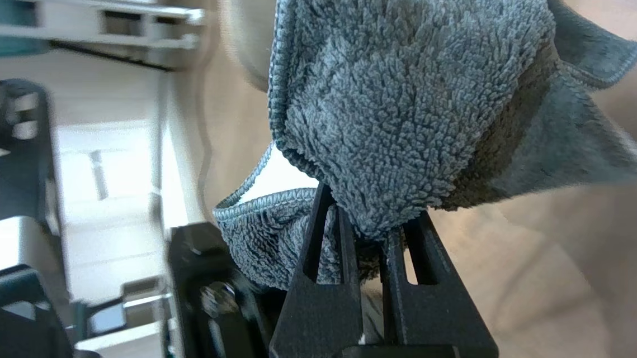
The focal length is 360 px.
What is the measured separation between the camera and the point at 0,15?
1161mm

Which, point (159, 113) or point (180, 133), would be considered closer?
point (180, 133)

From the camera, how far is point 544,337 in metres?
0.256

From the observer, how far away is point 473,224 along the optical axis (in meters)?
0.310

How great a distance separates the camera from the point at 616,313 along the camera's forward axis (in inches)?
8.42

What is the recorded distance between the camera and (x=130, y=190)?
2217 millimetres

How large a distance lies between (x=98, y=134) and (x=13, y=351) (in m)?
1.984

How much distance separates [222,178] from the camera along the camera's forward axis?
1.049 m

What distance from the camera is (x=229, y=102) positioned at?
0.939 meters

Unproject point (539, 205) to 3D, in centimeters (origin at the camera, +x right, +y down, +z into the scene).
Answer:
(16.1, 1.9, 25.4)

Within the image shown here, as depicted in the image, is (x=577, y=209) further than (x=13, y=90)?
No

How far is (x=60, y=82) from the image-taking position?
1760 mm

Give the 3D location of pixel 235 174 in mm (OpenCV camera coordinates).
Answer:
(-213, -12, 940)

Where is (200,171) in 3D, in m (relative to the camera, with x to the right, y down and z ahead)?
(-0.412, -0.028, 1.279)

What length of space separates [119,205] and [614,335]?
2488 millimetres

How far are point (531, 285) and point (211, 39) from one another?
1.027 metres

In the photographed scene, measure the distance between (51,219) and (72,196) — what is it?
2.131m

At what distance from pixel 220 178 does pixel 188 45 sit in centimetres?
50.9

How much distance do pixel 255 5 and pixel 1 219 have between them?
1.084ft

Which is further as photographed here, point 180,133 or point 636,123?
point 180,133

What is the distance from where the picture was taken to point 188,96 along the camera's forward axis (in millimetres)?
1363

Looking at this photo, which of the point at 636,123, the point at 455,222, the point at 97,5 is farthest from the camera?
the point at 97,5

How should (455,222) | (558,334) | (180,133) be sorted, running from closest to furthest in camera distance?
(558,334) → (455,222) → (180,133)
